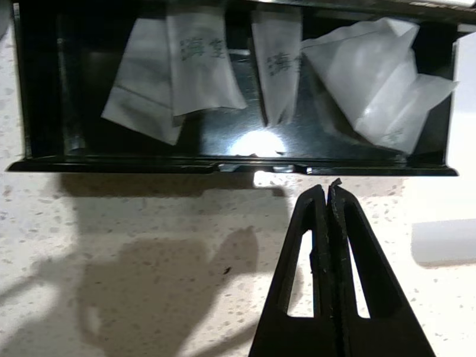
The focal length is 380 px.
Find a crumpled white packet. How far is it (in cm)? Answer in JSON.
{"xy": [386, 90], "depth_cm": 20.0}
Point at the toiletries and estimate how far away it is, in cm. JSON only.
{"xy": [199, 59], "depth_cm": 18.3}
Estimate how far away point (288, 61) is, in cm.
20.0
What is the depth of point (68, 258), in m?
0.223
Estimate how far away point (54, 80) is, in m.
0.190
